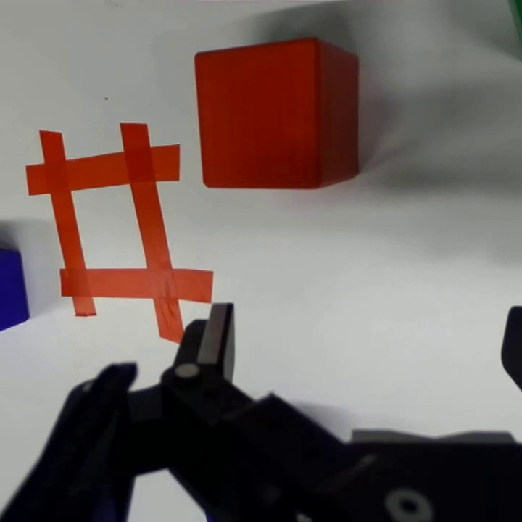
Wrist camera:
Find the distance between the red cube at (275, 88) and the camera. 170 mm
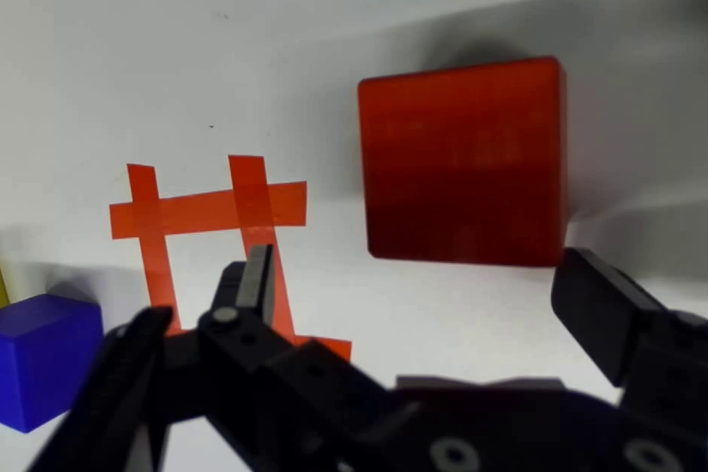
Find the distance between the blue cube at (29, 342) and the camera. 250 mm
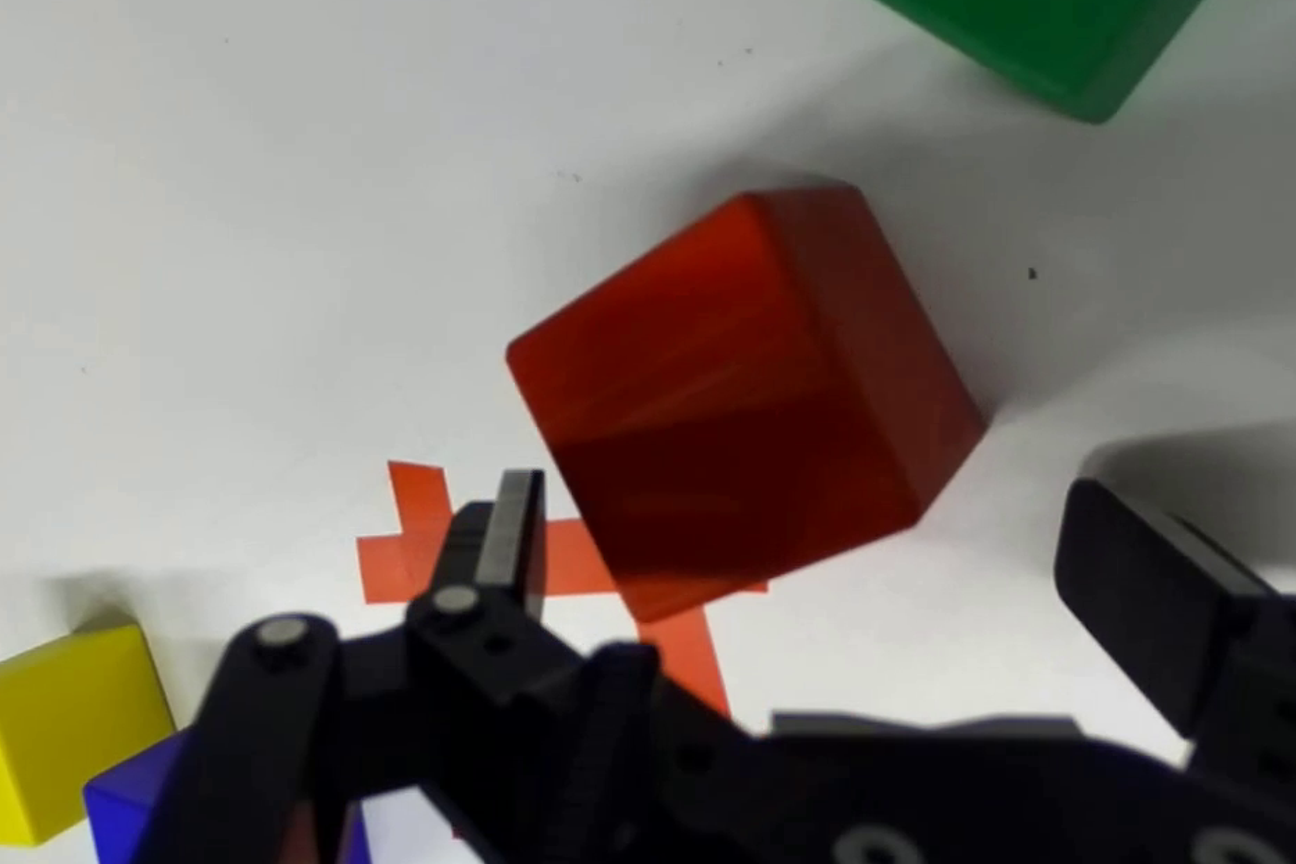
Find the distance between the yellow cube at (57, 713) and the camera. 290 mm
